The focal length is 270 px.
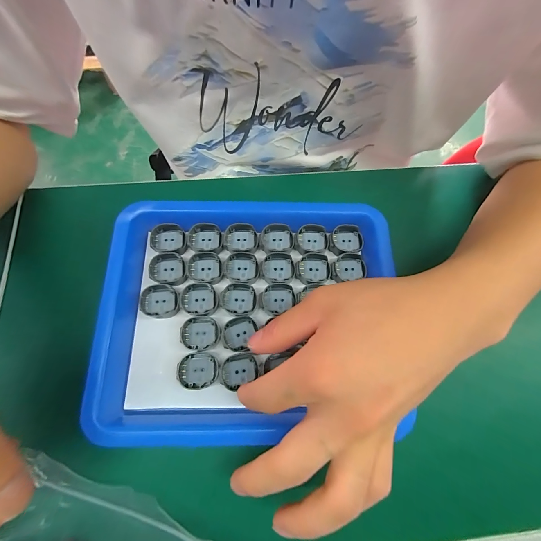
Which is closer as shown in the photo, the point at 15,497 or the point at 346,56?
the point at 15,497

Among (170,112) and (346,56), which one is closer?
(346,56)

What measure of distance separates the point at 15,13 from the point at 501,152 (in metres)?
0.379

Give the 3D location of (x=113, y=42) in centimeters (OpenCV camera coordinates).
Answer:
(-10.3, -14.9, 17.6)

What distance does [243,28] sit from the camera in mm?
173

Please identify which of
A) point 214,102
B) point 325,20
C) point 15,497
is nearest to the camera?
point 15,497

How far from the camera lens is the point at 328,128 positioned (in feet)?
0.792

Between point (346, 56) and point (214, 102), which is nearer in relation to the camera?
point (346, 56)

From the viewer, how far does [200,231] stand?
0.229 meters

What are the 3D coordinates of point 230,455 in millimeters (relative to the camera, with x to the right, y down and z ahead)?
(-31, 141, 205)

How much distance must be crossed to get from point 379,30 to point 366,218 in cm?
11.8

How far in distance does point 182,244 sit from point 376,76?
195 millimetres

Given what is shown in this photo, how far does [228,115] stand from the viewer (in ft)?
0.776

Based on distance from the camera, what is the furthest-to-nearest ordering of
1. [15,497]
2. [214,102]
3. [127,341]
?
[214,102]
[127,341]
[15,497]

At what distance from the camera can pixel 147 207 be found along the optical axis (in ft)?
0.712

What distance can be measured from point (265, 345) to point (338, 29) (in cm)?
20.3

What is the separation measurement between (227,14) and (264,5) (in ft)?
0.076

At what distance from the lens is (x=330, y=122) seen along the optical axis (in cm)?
23.6

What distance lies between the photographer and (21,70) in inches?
7.84

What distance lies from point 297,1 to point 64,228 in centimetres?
25.3

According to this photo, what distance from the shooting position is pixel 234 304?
21.1 centimetres

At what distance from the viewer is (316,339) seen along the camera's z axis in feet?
0.454

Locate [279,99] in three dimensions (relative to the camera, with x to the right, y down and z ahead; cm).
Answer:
(0.8, -14.3, 22.5)
